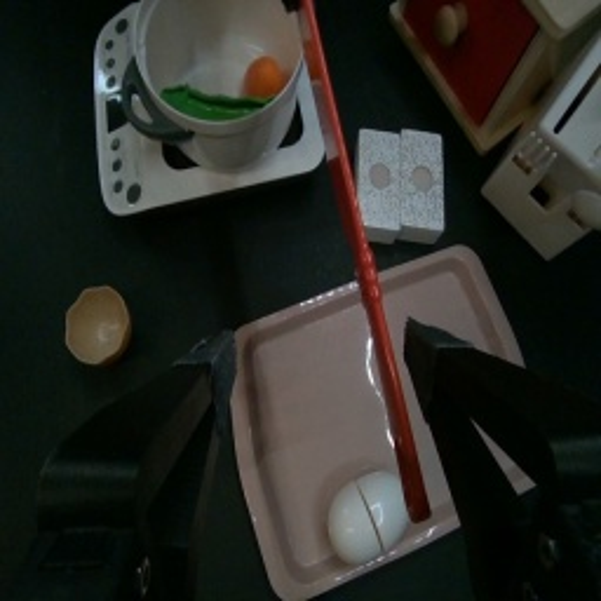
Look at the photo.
> how far is the white egg at (362, 510) from the pink tray at (468, 318) in real life
I need it in millimeters.
Close to 142 mm.
> The spot at pixel (531, 313) and the white egg at (362, 510): which one is nearer to the camera?
Looks like the white egg at (362, 510).
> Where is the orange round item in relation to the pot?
The orange round item is inside the pot, next to a green item.
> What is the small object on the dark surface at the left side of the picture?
A small tan bowl
> Looking at this photo, would you say the spot at pixel (111, 149) is nearer to the camera than the spot at pixel (163, 111)? True or false?
False
> Distance to the pink tray at (468, 318) exceeds distance to the spot at pixel (409, 536) by how much? I need it in millimeters.
39 mm more distance.
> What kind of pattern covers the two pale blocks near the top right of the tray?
Grey speckles on white
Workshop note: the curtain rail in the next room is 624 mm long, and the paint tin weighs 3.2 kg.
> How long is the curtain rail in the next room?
624 mm
